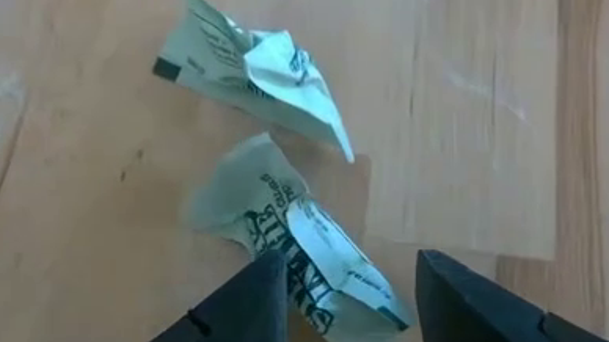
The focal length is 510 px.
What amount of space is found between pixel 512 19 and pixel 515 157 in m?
0.037

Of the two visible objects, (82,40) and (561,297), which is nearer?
(561,297)

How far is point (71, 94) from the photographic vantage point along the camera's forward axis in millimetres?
130

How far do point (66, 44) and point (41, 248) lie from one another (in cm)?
5.3

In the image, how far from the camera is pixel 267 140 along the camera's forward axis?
11.7 cm

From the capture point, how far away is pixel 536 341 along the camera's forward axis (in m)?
0.068

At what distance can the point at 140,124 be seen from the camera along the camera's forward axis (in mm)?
127

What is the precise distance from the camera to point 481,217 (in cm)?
11.7

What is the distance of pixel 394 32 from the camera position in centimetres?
13.2

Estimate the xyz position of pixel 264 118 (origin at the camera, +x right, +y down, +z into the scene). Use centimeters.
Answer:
(-1.0, -1.3, 12.6)

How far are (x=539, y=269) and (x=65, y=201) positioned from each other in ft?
0.363

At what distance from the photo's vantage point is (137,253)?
0.386 feet

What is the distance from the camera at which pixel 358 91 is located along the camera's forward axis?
12.7 centimetres

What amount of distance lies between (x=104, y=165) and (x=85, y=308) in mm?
34

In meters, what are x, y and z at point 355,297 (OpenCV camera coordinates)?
(0.011, 0.026, 0.105)

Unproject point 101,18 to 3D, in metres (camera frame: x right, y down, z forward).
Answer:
(-0.053, -0.040, 0.136)

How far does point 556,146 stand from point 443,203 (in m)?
0.031

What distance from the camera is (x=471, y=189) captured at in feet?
0.390

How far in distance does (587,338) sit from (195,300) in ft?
0.257
